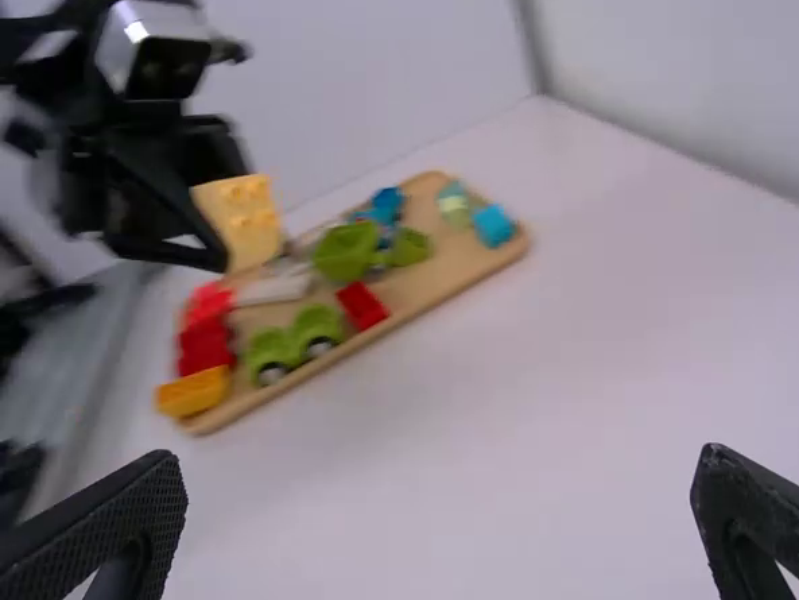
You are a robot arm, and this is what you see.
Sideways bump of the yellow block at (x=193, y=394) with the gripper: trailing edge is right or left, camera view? right
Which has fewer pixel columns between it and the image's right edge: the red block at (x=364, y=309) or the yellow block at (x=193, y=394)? the red block
